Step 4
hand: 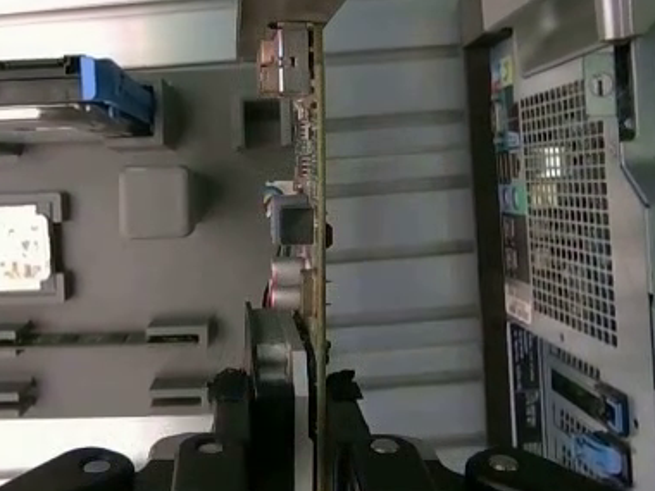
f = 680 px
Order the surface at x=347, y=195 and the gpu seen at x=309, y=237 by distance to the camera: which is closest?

The gpu seen at x=309, y=237 is the nearer one.

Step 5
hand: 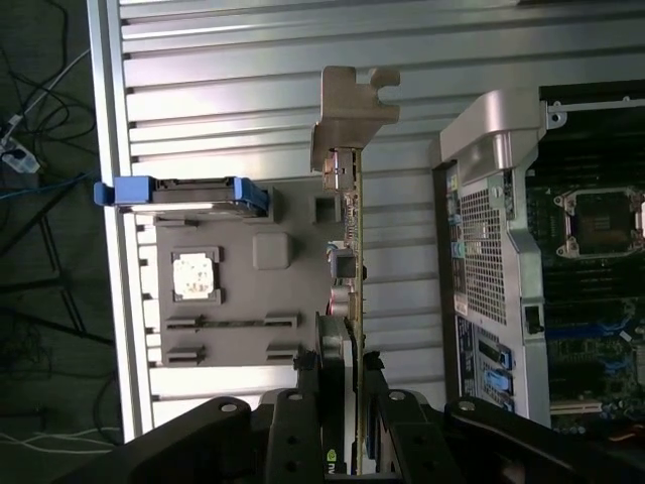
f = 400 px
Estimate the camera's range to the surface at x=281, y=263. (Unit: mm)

Estimated at 309 millimeters.

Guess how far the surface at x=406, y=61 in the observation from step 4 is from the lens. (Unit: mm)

410 millimeters or so.

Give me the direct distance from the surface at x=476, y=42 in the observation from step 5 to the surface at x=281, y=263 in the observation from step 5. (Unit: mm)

Around 349 millimeters.

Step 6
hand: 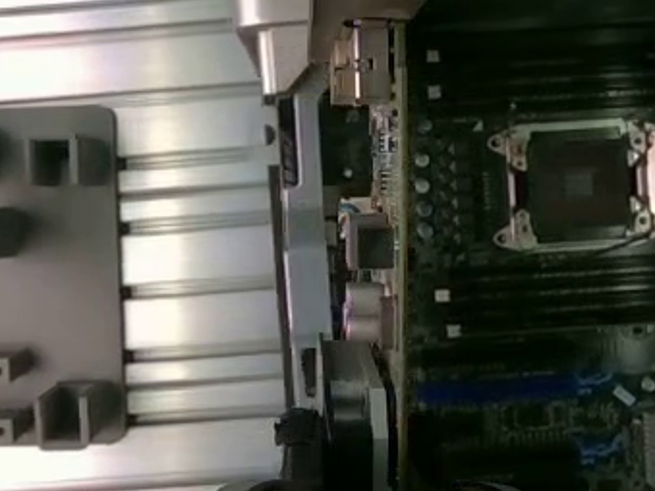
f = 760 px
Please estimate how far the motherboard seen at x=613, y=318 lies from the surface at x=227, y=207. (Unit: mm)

240 millimeters or so.

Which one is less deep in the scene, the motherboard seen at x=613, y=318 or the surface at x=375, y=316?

Closer: the surface at x=375, y=316

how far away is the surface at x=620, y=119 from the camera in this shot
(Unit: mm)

It's about 443 millimeters away.

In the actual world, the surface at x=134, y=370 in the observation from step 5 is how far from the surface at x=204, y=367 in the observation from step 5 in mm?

Roughly 85 millimeters.

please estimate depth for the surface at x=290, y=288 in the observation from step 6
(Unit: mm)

It's roughly 301 millimeters from the lens.

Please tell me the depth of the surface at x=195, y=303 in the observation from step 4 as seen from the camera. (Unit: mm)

Close to 409 millimeters.

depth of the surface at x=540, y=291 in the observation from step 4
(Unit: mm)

It's 361 millimeters away.

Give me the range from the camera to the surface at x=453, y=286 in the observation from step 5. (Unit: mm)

It's 434 millimeters away.

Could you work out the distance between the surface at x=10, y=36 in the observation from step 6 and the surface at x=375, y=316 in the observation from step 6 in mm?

About 396 millimeters apart.

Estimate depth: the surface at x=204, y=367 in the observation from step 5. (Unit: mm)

The camera is 456 millimeters from the surface at x=204, y=367 in the observation from step 5.

